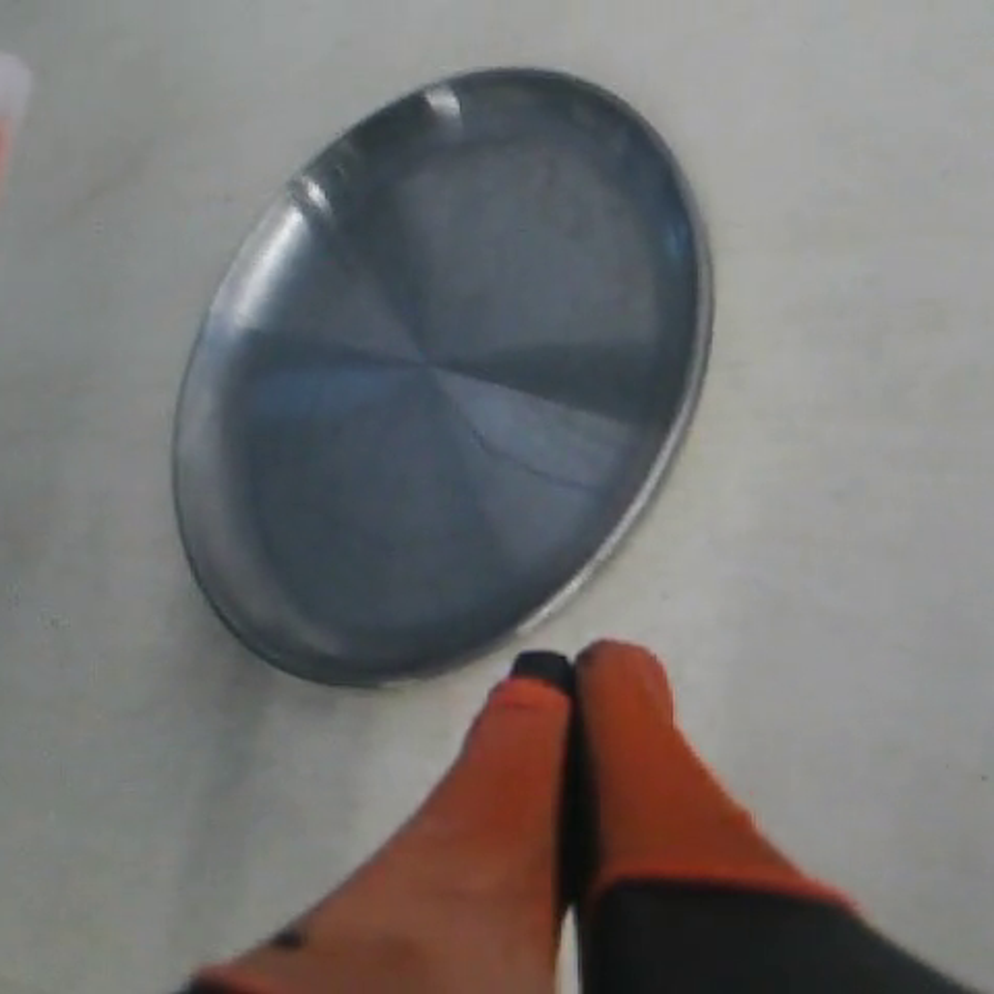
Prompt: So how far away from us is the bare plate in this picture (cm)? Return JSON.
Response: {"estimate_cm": 42.9}

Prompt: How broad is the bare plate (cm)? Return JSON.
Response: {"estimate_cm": 26.5}

